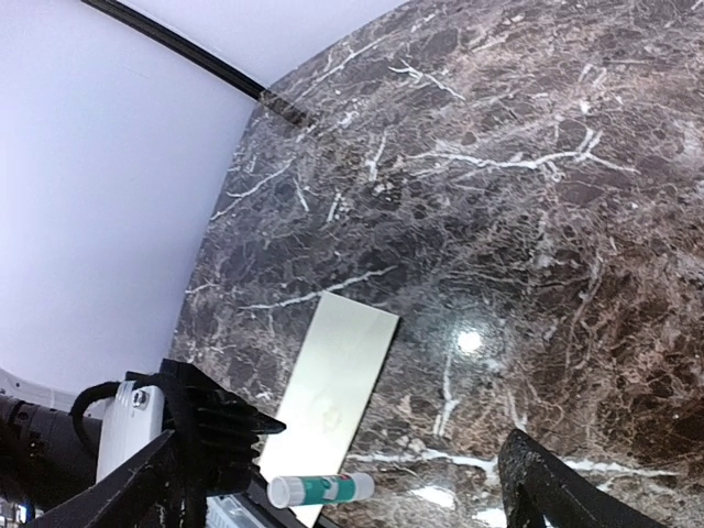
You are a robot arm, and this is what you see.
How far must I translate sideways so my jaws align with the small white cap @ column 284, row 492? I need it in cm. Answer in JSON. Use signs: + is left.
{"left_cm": 3.9}
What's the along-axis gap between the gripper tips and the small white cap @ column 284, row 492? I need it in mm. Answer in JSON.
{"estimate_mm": 71}
